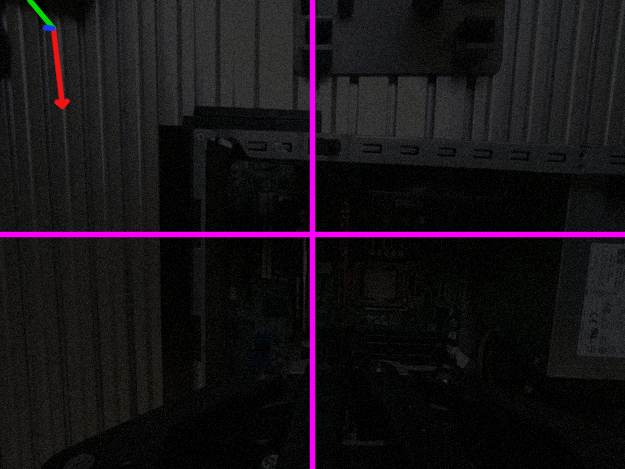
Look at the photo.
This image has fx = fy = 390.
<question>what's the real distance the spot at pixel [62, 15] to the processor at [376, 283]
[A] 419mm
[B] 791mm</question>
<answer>A</answer>
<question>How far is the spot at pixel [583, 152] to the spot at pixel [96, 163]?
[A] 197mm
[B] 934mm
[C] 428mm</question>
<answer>C</answer>
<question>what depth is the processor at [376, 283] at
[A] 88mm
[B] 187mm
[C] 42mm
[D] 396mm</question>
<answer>D</answer>
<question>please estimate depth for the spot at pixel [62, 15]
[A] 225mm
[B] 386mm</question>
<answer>B</answer>
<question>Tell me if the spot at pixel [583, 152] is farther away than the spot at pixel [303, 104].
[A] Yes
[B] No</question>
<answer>B</answer>
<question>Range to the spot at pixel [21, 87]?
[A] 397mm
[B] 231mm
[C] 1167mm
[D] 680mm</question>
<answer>A</answer>
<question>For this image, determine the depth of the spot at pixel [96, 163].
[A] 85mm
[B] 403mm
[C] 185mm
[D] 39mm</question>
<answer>B</answer>
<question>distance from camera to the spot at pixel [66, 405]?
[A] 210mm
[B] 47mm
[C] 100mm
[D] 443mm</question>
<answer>D</answer>
